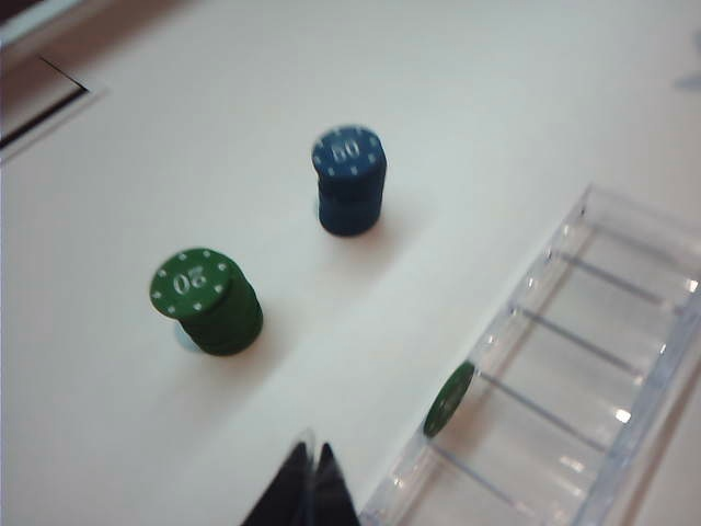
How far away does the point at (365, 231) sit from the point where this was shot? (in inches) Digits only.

11.9

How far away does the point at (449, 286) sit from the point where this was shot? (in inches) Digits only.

10.8

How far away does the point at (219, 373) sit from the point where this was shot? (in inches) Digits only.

10.4

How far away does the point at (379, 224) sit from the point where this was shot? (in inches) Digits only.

12.0

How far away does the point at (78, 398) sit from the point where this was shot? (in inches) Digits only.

10.5

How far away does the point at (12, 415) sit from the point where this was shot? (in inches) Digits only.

10.5

